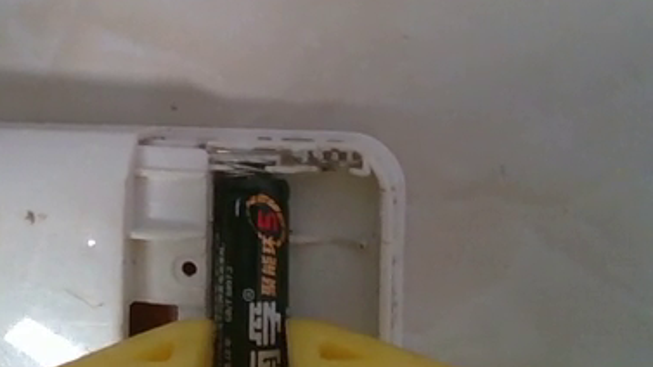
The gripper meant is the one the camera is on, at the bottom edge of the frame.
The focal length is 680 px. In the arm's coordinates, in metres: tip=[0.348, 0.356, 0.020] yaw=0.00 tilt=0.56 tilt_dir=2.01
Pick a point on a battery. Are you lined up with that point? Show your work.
Battery: at (253, 276)
Spot straight below the gripper: (245, 349)
Gap right in the picture ≈ 0.003 m
Gap up in the picture ≈ 0.011 m
Picture right, in the arm's axes = (cos(yaw), sin(yaw)) = (cos(0.00), sin(0.00)) = (1.000, 0.000)
Picture up, in the arm's axes = (-sin(yaw), cos(yaw)) = (0.000, 1.000)
Move = gap right × picture right + gap up × picture up = 0.003 × (1.000, 0.000) + 0.011 × (0.000, 1.000) = (0.003, 0.011) m
New position = tip + move = (0.348, 0.356) + (0.003, 0.011) = (0.351, 0.367) m
Distance to move = √(0.003² + 0.011²) = 0.011 m
Lined up (within 0.02 m)? 0.011 < 0.02, so yes
